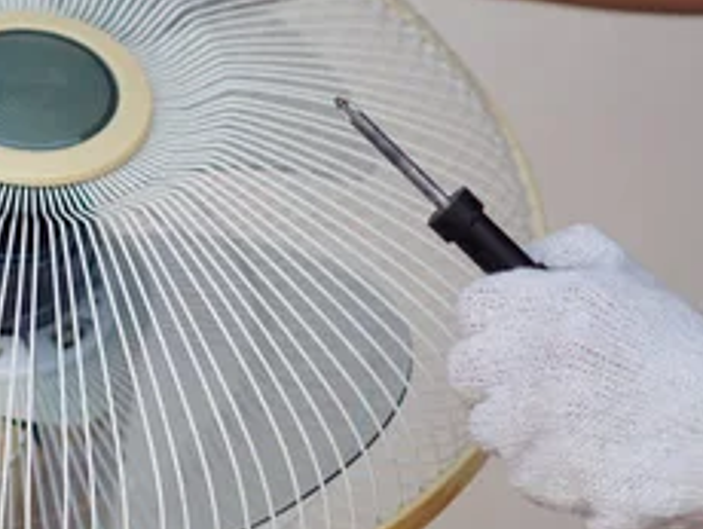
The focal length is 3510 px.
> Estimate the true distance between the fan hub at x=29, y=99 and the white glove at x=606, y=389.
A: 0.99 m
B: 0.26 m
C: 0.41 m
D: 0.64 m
B
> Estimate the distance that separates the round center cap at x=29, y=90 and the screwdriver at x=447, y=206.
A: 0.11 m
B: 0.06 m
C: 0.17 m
C
